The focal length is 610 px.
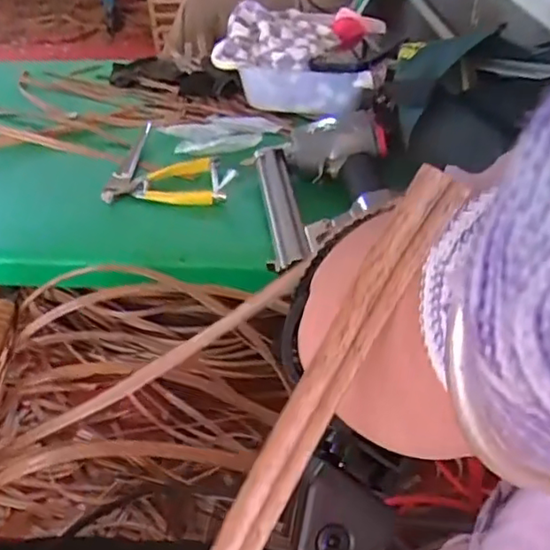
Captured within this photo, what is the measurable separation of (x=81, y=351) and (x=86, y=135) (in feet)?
1.50

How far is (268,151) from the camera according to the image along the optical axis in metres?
0.67

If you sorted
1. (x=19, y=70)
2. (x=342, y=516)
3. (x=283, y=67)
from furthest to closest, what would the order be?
(x=19, y=70), (x=283, y=67), (x=342, y=516)

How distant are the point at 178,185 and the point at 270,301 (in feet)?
1.17

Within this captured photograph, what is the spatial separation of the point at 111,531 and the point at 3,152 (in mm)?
537

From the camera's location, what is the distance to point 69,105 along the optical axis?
853 millimetres

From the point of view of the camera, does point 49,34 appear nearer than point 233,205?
No

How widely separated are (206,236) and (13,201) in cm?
23.6

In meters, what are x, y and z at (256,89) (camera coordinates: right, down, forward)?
(-0.024, -0.243, 0.801)

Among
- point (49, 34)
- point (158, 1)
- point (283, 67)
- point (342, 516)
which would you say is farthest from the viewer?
point (49, 34)

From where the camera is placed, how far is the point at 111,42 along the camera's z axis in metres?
2.16

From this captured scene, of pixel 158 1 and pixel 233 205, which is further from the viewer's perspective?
pixel 158 1

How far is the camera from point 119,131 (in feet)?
2.62

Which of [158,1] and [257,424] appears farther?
[158,1]

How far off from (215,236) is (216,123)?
0.17 metres

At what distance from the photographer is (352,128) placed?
647mm

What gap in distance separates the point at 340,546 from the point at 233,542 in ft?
0.20

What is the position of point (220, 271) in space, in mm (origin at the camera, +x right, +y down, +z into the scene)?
(-52, -3, 588)

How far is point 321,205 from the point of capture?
634mm

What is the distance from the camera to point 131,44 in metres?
1.97

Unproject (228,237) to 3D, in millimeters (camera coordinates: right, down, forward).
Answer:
(-52, -42, 689)

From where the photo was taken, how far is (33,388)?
1045mm

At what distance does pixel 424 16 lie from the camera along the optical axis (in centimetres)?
107.3
